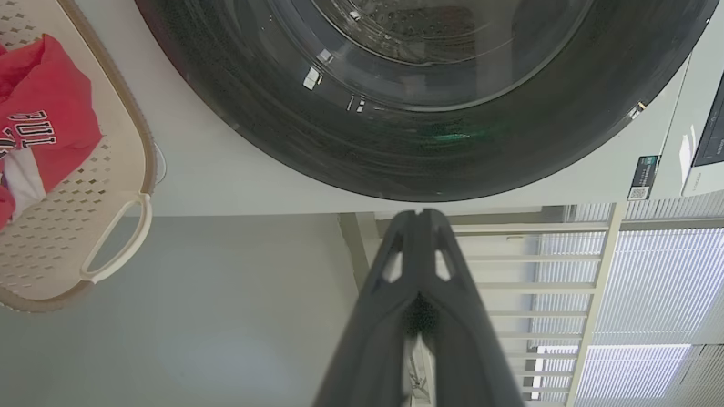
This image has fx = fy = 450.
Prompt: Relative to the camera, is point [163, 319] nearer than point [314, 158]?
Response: no

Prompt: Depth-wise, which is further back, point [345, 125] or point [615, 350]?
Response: Probably point [615, 350].

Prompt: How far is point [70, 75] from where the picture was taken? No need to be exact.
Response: The camera is 0.41 m from point [70, 75].

